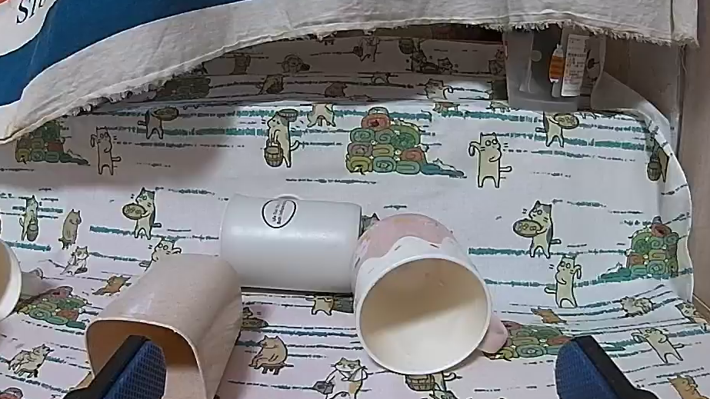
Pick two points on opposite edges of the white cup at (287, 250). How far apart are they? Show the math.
True span ≈ 7.7 cm
Edge pixels: (284, 289), (293, 196)
Apparent span = √((293 - 284)² + (289 - 196)²) = 93 px
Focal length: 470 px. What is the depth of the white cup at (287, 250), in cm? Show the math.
Distance from the camera = focal length · true span / apparent span = 470 · 7.7 / 93 = 38.9 cm
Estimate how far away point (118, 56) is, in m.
0.328
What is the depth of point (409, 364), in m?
0.293
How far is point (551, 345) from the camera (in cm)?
31.6
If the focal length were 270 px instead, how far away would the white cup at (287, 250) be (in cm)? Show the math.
Distance from the camera = focal length · true span / apparent span = 270 · 7.7 / 93 = 22.4 cm
